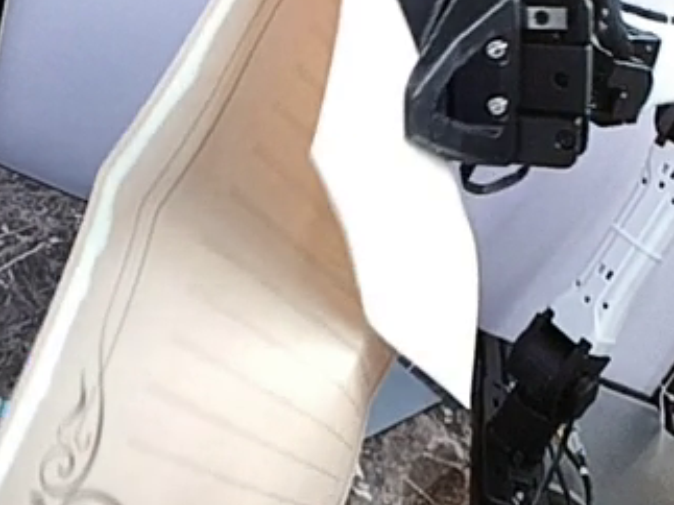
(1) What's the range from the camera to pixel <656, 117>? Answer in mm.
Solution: 584 millimeters
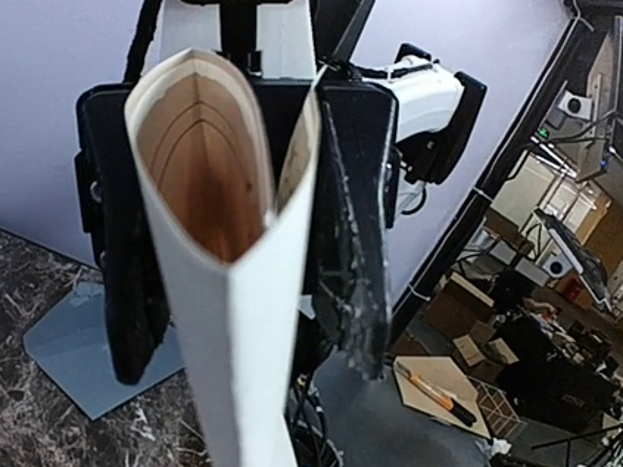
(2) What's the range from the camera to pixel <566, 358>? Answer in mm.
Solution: 3130 millimeters
